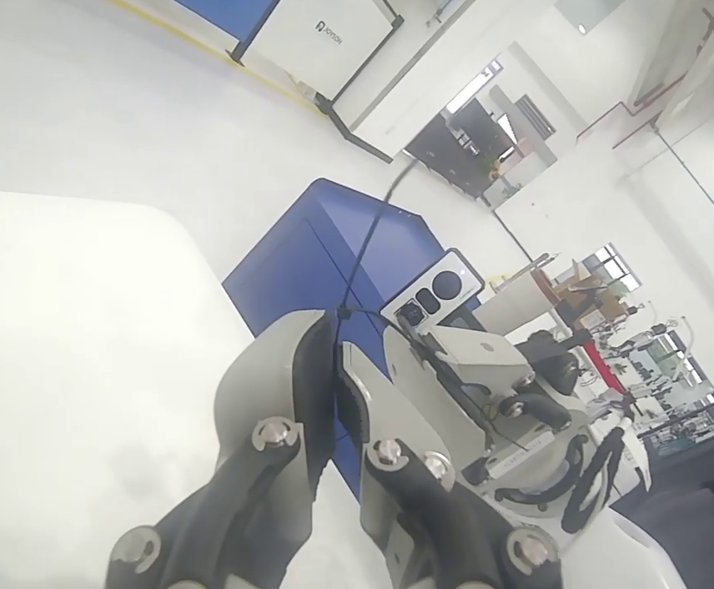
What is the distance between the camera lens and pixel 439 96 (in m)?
4.804

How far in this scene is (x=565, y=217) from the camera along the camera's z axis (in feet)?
20.659

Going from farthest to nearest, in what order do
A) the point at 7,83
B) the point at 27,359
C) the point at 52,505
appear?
the point at 7,83 > the point at 27,359 > the point at 52,505

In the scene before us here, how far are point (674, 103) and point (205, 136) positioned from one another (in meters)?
6.513

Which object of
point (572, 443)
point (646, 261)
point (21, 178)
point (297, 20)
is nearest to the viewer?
point (572, 443)

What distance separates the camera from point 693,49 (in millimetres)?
5632

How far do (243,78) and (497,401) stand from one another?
3820 mm

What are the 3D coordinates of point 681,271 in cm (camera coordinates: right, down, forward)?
(442.9, -32.0, 557.5)

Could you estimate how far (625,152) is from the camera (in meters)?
6.035

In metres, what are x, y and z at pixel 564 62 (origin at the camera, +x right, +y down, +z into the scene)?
(2.757, -3.071, 5.729)

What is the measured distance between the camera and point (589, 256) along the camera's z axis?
6.105m

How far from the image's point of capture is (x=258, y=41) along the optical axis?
11.655 feet

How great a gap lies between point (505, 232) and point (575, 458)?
6815 millimetres

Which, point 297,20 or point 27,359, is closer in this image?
point 27,359

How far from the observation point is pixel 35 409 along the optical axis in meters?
0.271

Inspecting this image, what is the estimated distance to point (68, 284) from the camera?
0.355 m

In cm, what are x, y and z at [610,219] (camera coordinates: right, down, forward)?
(367.3, -107.2, 604.4)

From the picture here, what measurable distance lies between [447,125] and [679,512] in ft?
19.981

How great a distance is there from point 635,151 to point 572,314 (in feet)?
14.610

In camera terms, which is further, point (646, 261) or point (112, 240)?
point (646, 261)

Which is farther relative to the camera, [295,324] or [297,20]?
[297,20]

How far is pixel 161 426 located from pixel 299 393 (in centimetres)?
30.0

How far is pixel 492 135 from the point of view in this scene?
6.131 metres
